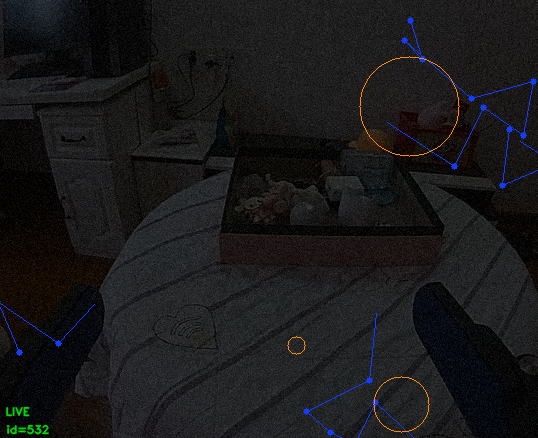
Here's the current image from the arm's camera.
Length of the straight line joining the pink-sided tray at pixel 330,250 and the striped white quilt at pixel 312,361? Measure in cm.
~15.1cm
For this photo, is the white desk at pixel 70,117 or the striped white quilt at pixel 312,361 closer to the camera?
the striped white quilt
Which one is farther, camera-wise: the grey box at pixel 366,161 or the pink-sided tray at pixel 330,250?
the grey box
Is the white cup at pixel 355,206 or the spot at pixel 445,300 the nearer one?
the spot at pixel 445,300
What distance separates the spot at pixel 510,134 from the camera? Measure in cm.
~156.6cm
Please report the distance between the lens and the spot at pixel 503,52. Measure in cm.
~136.4cm
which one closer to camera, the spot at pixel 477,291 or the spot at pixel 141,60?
the spot at pixel 477,291
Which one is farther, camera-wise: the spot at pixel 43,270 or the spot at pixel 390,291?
the spot at pixel 43,270
